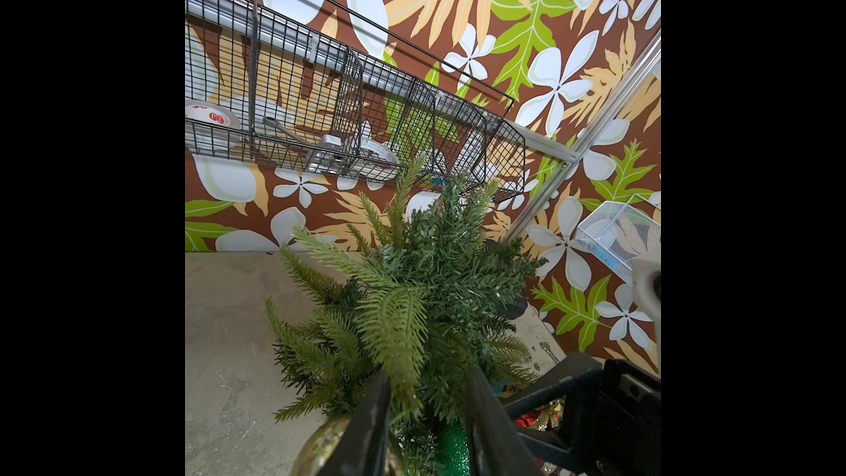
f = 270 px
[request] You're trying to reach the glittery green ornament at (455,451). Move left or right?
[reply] My answer: right.
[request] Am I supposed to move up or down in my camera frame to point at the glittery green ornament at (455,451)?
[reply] I'd say down.
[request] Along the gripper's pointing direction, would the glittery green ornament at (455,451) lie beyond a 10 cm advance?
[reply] No.
